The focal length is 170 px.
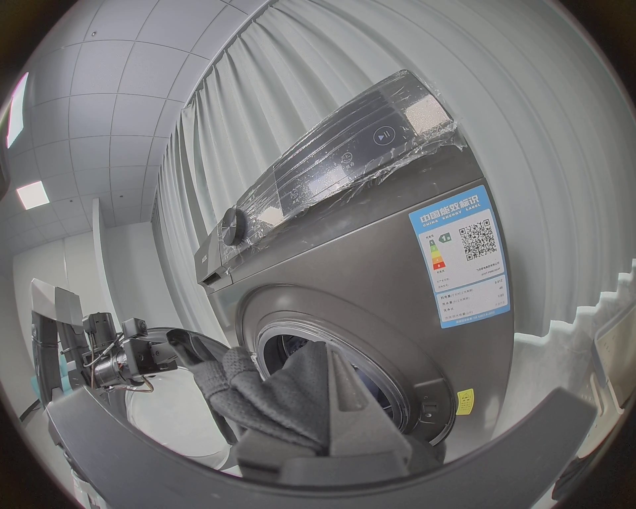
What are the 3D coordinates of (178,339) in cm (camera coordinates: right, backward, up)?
(-31.0, -29.1, -19.0)

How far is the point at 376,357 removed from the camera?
0.188 metres

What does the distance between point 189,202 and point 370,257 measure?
179.2 cm

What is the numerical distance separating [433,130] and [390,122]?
3.6 centimetres

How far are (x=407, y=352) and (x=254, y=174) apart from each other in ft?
3.460

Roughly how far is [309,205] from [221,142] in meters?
1.358

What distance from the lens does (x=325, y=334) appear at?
8.54 inches

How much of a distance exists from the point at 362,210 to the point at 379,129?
0.072 meters

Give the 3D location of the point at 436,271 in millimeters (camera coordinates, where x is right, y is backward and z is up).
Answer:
(99, -127, -15)

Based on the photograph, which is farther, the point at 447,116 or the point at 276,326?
the point at 276,326

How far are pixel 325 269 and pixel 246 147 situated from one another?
3.568 feet

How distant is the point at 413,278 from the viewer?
13.9cm

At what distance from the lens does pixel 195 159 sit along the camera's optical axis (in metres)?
1.211

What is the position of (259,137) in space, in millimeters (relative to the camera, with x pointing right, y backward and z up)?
(-340, -841, 669)

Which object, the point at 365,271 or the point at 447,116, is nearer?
the point at 447,116

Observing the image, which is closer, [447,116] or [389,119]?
[447,116]

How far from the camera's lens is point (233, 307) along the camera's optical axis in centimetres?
34.3

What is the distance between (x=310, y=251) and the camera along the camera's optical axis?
190 millimetres

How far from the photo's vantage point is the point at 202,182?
1.215 meters

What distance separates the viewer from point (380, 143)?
0.399ft

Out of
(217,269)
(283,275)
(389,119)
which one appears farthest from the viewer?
(217,269)

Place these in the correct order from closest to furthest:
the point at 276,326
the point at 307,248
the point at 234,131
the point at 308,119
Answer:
1. the point at 307,248
2. the point at 276,326
3. the point at 308,119
4. the point at 234,131

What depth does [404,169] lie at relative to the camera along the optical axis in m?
0.120
